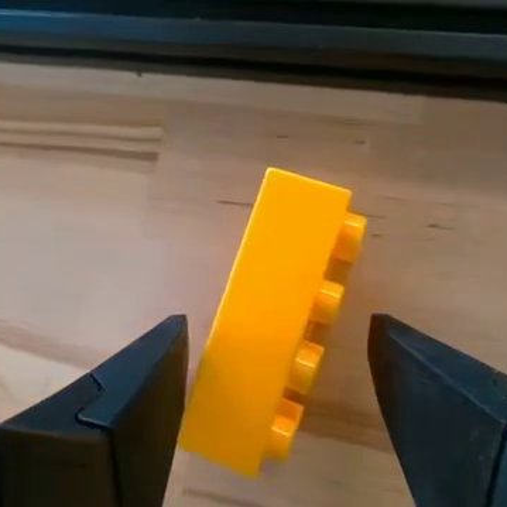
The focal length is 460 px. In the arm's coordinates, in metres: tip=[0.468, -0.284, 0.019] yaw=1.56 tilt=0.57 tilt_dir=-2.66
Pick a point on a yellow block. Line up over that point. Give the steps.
Yellow block: at (277, 318)
Going straight down, the gripper lands at: (283, 332)
Gap right in the image: about 0.000 m
Gap up in the image: about 0.004 m
Image right, in the arm's axes = (cos(yaw), sin(yaw)) = (cos(1.56), sin(1.56)) = (0.011, 1.000)
Image up, in the arm's axes = (-sin(yaw), cos(yaw)) = (-1.000, 0.011)
Move = gap right * image right + gap up * image up = 0.000 * (0.011, 1.000) + 0.004 * (-1.000, 0.011) = (-0.004, 0.000) m
New position = tip + move = (0.468, -0.284) + (-0.004, 0.000) = (0.464, -0.284) m
Distance to move = sqrt((-0.004)^2 + 0.000^2) = 0.004 m
Lined up before moving (within 0.02 m)? 0.004 < 0.02, so yes
